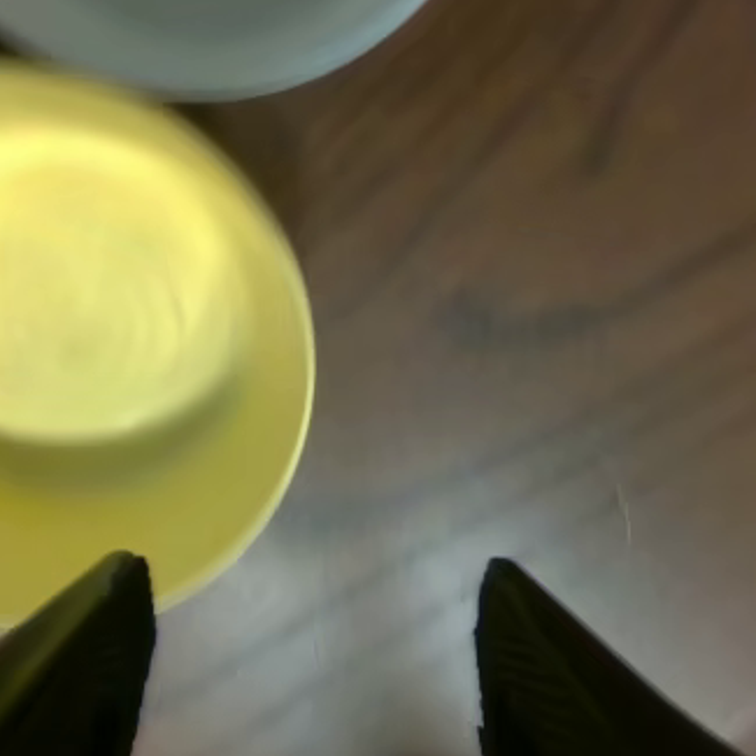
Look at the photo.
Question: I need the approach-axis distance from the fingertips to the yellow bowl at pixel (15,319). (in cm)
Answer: 10.5 cm

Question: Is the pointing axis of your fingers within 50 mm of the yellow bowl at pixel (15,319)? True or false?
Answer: false

